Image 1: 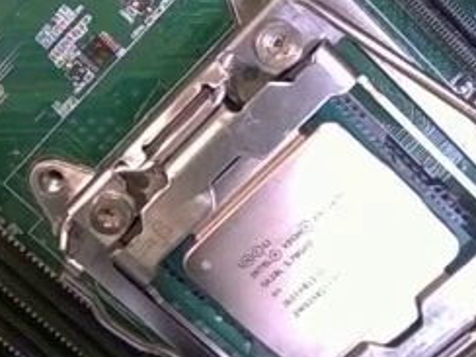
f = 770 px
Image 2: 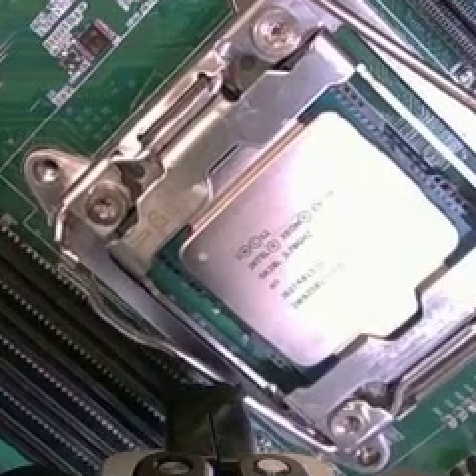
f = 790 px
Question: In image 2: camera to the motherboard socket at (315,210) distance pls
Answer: 15.0 centimeters

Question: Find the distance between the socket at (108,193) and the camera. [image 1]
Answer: 15.3 centimeters

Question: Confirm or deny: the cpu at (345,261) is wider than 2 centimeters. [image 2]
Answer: yep

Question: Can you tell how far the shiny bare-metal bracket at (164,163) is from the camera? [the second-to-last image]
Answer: 14.9 centimeters

